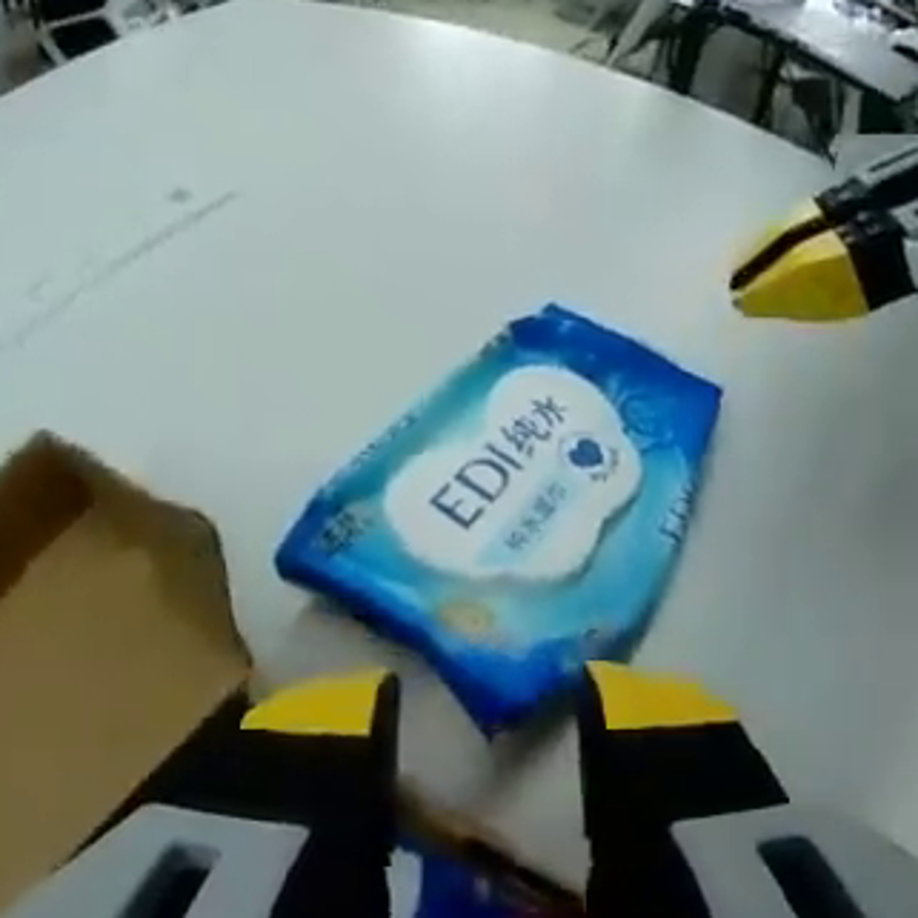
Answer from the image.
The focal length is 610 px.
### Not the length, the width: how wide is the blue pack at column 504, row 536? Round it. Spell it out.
twelve centimetres

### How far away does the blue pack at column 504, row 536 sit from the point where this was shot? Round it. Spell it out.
twenty-one centimetres

